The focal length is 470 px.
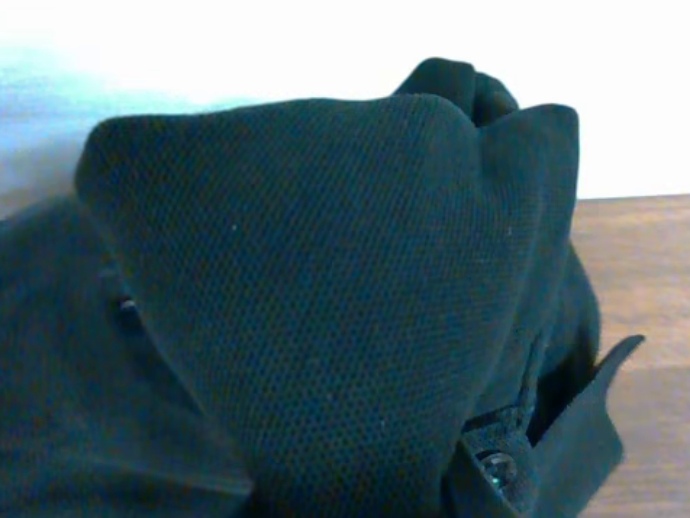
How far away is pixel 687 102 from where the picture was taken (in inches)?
11.72

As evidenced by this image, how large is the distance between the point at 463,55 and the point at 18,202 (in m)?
0.330

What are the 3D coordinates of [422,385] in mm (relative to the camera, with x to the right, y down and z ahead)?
(11, 19, 69)

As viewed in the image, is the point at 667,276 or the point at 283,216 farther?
the point at 667,276

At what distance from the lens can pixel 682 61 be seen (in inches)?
10.62

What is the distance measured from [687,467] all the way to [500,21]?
30.3cm

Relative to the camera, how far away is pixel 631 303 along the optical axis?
0.345 m

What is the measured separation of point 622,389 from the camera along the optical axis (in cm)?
31.5

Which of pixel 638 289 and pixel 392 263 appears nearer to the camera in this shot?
pixel 392 263

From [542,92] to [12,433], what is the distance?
0.327 meters

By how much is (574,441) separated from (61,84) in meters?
0.331

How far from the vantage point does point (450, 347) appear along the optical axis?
0.072 meters

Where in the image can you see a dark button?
[497,466]

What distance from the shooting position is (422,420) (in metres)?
0.067

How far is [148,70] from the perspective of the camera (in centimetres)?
26.4

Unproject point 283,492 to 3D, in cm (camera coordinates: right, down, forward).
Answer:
(-0.8, 3.0, 6.1)

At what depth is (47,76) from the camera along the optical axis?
26.6cm

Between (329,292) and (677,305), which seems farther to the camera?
(677,305)

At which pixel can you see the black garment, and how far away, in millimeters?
(321, 289), 69 millimeters
